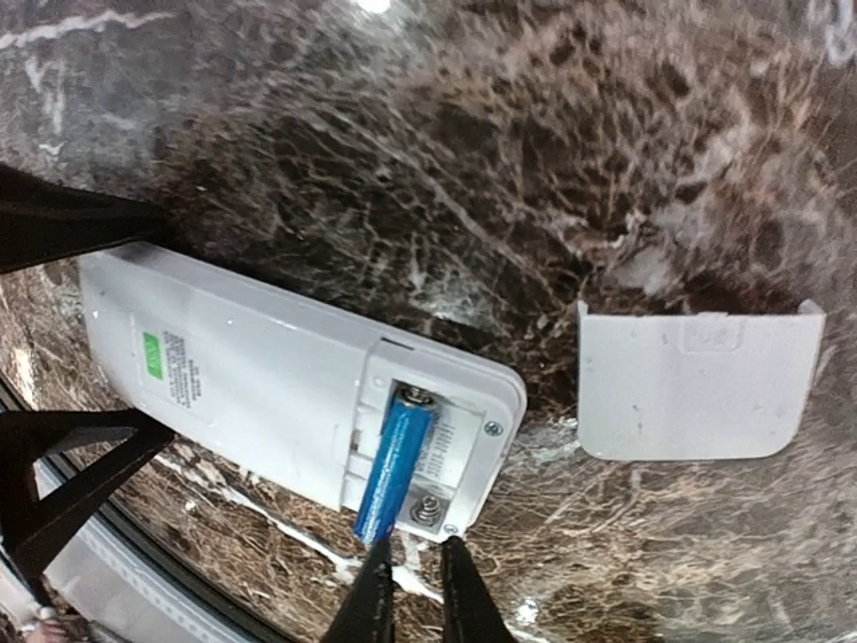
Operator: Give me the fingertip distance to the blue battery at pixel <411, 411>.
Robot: I'd put it at 3.3 cm.
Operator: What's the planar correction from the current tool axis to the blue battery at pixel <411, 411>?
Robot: It's 0.1 cm left and 2.6 cm up.
